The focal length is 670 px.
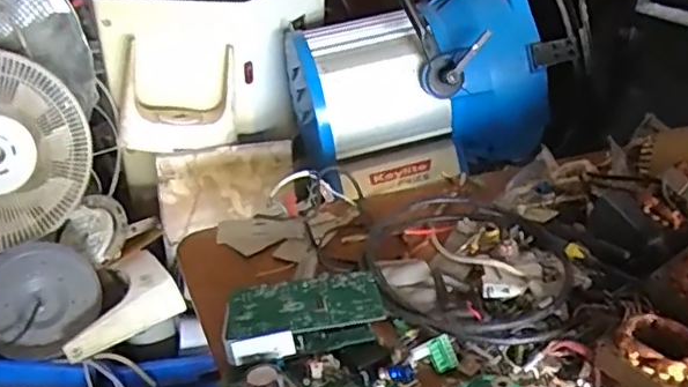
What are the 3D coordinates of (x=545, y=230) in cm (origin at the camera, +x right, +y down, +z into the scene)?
(24.6, 4.5, 81.5)

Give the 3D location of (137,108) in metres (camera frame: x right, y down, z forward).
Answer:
(-0.365, -0.151, 1.179)

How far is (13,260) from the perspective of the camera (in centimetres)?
113.8

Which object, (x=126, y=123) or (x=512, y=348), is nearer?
(x=512, y=348)

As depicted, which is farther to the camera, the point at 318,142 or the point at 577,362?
the point at 318,142

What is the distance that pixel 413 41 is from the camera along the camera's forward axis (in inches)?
45.89

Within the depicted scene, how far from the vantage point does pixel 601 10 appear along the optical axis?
62.66 inches

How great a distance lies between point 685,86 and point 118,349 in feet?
4.830

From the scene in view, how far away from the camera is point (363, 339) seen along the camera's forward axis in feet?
2.076

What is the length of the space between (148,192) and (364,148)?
536mm

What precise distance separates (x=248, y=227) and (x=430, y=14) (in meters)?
0.571

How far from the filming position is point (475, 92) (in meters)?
1.154

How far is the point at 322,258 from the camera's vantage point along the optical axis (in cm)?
78.7

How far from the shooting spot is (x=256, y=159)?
1.243 m

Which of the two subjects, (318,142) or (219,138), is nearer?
(318,142)

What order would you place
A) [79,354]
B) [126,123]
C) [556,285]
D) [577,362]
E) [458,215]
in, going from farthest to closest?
[126,123] > [79,354] > [458,215] > [556,285] > [577,362]

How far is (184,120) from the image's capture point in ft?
4.024

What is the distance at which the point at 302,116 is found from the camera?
3.978 feet

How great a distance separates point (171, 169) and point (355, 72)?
37.7 cm

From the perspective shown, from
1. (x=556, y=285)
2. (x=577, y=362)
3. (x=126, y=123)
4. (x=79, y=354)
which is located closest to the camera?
(x=577, y=362)

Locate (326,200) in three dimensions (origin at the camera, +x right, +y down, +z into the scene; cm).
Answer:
(-2.3, 0.9, 90.3)

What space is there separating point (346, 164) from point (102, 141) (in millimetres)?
601

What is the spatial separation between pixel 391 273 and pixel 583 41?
0.621m
